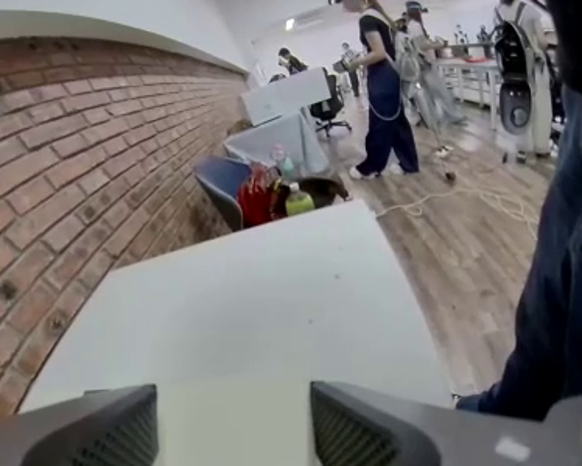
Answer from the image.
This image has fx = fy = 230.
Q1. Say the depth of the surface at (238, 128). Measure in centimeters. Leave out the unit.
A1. 188.7

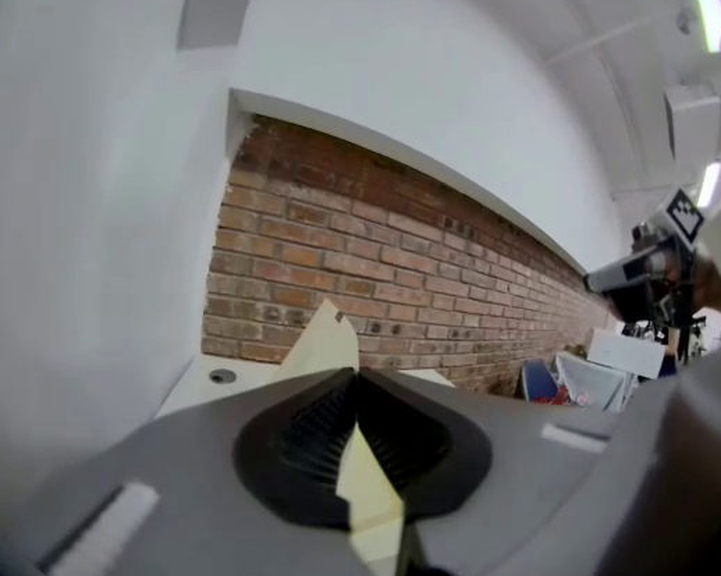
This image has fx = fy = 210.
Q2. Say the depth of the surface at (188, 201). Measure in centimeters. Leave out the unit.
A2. 32.9

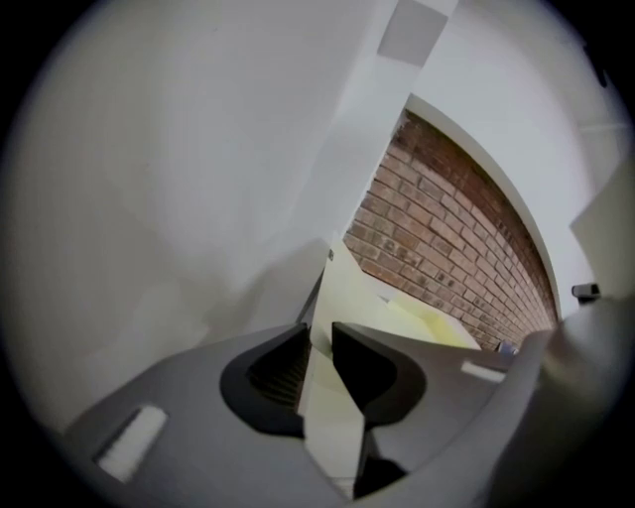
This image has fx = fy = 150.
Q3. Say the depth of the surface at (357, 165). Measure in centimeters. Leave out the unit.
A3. 35.7

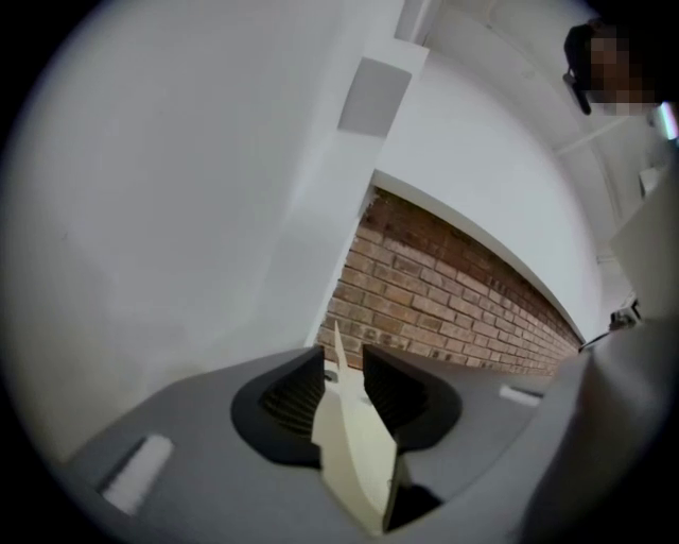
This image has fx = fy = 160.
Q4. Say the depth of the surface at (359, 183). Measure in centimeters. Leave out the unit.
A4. 39.6

